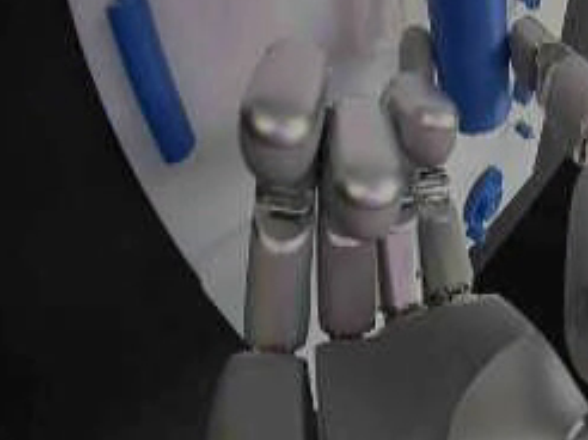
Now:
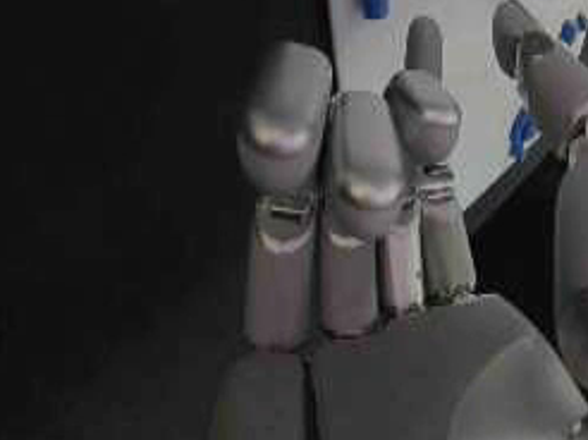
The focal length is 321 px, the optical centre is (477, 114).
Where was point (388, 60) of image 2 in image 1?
[242, 191]
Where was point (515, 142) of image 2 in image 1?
[469, 223]
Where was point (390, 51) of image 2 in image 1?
[242, 180]
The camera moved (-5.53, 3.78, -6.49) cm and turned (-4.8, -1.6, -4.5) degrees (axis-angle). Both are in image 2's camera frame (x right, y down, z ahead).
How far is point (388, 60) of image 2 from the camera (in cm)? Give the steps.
Match in image 1: (242, 191)
Lens distortion: too large to triangulate
Estimated depth ~ 20.1 cm
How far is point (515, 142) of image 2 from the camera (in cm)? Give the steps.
Match in image 1: (469, 223)
Lens distortion: too large to triangulate
Estimated depth ~ 42.3 cm
